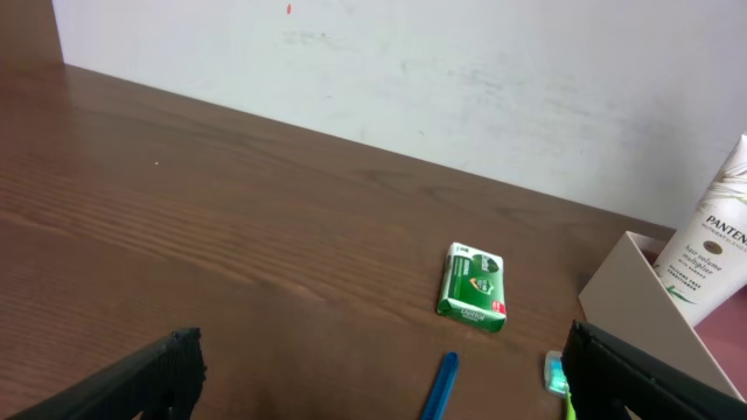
vector from the fingertips to the green packet, camera axes (x right, y down, z forward), in centimeters? Answer: (8.3, 4.3, 23.5)
Suppose the fingertips of the gripper sit at the origin. Along the camera axes, x right, y down, z forward, where is the tube, in centimeters? Answer: (25.6, 0.6, 19.9)
